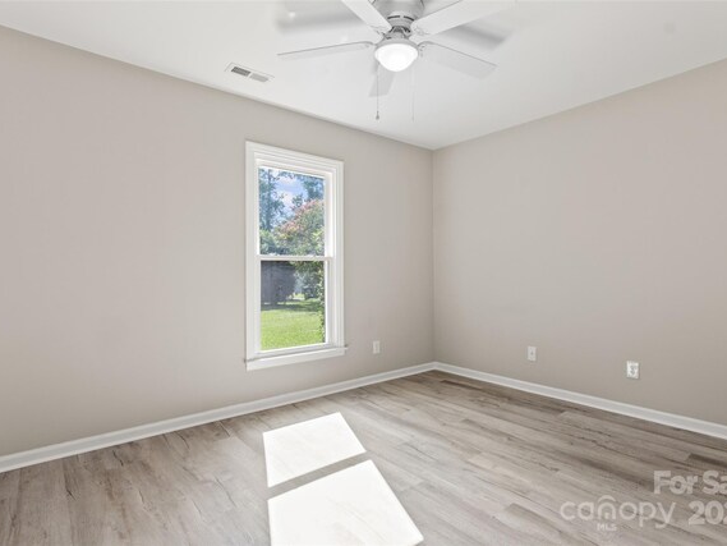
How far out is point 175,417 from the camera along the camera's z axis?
305 centimetres

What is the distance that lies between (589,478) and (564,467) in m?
0.16

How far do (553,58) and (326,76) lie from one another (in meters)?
1.56

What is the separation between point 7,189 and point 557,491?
348 centimetres

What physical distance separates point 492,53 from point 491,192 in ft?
5.67

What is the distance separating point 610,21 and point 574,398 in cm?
282

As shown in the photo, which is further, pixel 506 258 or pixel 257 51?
pixel 506 258

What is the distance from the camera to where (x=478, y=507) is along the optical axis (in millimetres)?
1985

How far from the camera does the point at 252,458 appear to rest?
256 centimetres

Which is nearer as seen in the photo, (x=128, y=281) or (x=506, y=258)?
(x=128, y=281)

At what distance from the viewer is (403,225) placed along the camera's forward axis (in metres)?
4.55

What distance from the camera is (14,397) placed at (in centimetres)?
249

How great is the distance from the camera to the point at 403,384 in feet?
13.7

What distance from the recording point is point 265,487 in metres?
2.21

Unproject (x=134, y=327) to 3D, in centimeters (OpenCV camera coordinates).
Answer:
(-156, 38, 288)

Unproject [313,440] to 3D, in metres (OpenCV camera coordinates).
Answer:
(-0.33, 1.13, 2.79)

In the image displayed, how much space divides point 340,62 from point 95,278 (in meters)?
2.15

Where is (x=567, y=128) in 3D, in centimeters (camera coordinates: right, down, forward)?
(179, -127, 357)

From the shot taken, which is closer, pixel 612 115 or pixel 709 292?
pixel 709 292

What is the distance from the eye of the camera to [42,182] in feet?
8.47

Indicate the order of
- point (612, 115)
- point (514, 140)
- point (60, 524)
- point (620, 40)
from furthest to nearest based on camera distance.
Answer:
point (514, 140), point (612, 115), point (620, 40), point (60, 524)

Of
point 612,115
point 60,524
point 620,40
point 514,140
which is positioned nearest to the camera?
point 60,524

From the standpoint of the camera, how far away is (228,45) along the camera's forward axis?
2633 millimetres
